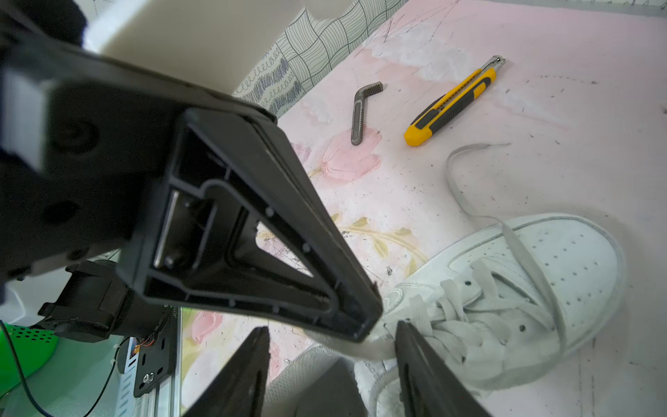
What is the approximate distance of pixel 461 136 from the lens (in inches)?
11.61

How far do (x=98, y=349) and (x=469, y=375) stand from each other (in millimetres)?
624

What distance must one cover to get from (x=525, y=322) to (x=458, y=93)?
27.6 centimetres

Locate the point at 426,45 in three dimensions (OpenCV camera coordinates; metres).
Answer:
(0.172, -0.264, 0.416)

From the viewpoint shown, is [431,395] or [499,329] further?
[499,329]

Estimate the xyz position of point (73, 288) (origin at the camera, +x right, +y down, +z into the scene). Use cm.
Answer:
(-33.2, 10.2, 30.2)

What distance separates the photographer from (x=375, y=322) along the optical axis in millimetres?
76

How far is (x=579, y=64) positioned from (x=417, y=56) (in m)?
0.219

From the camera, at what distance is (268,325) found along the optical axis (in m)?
0.299

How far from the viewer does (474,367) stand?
131mm

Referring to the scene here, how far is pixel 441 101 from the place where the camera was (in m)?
0.314

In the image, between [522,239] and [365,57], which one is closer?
[522,239]

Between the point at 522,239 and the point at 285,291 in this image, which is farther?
the point at 522,239

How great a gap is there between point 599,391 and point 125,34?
301 mm

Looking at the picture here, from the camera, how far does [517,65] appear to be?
30.6 cm

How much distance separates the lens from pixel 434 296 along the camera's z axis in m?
0.166

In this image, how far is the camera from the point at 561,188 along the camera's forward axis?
0.717 feet

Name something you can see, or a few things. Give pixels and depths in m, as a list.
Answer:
- yellow utility knife [450, 102]: 0.306 m
- grey bent key [361, 115]: 0.395 m
